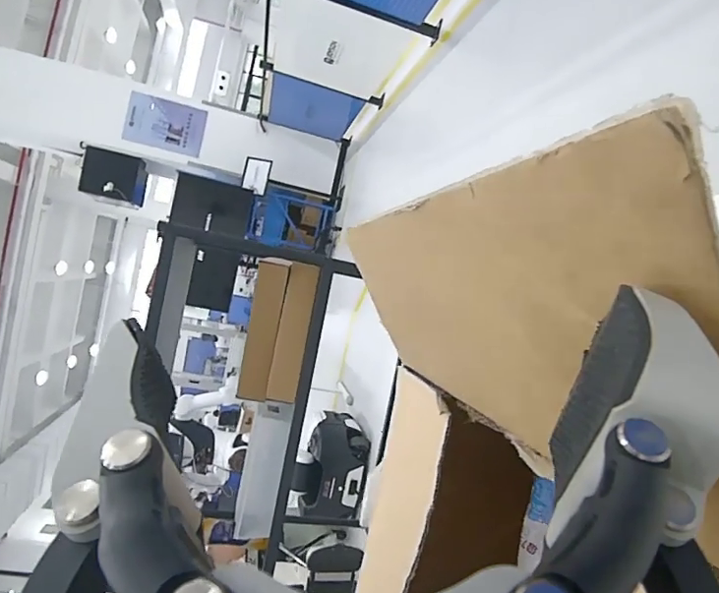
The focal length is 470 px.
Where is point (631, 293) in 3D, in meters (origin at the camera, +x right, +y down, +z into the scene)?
(0.053, 0.000, 0.089)

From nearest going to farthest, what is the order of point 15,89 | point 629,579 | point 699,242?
point 629,579 < point 699,242 < point 15,89

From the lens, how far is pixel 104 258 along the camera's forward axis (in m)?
6.277

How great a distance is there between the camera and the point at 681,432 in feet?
0.237

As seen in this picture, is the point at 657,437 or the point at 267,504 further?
the point at 267,504

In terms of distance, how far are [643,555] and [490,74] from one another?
7.787ft

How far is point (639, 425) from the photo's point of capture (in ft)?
0.234

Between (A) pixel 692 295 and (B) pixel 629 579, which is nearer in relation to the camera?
(B) pixel 629 579

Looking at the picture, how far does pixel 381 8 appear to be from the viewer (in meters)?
2.839

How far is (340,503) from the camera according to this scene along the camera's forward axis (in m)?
2.346

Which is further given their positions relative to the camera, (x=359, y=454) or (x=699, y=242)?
(x=359, y=454)

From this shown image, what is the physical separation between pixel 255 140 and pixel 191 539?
14.776 ft

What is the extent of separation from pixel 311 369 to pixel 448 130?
1893 millimetres

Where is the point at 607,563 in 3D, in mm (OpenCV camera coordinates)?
(33, 35, 61)

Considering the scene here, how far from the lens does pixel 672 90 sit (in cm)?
107.5

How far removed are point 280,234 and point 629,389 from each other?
12.687 ft

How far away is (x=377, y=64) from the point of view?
3463 millimetres

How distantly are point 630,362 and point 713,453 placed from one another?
1.8 centimetres

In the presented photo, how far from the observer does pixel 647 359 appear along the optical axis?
0.076 meters

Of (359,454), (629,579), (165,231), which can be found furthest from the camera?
(359,454)

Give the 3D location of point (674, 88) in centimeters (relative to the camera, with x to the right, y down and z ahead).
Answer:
(78.2, -50.9, 107.0)

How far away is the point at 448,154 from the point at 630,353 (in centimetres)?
248.6

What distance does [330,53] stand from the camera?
3.429 m
